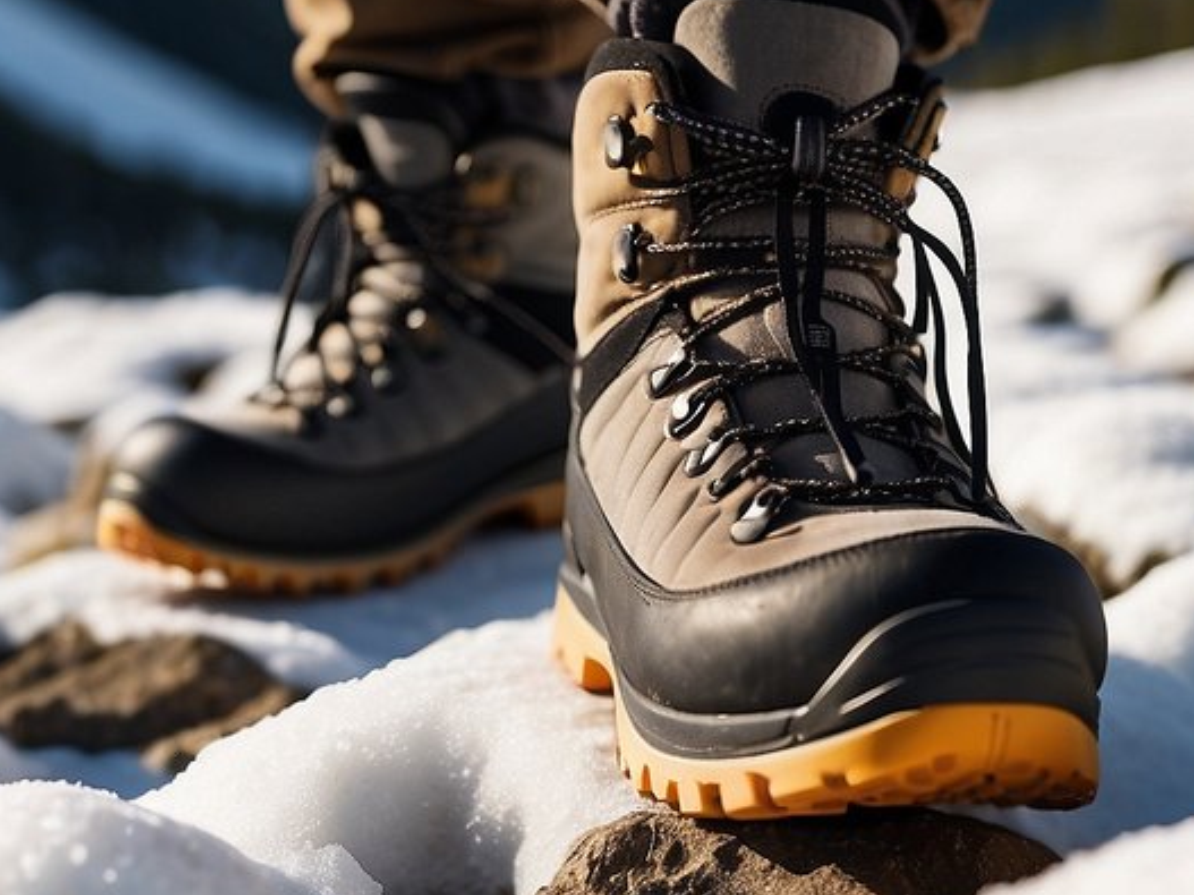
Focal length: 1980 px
Prompt: The spot at pixel (30, 834) and the pair of hiking boots at (669, 415): distance?
Response: 0.175 metres

Prompt: The pair of hiking boots at (669, 415) — depth?
Response: 0.463 metres

Prompt: distance from camera to the spot at pixel (766, 678)?
Response: 0.392 metres

Prompt: how far away is the spot at pixel (755, 617) from the camera in this shot
Response: 0.399 metres

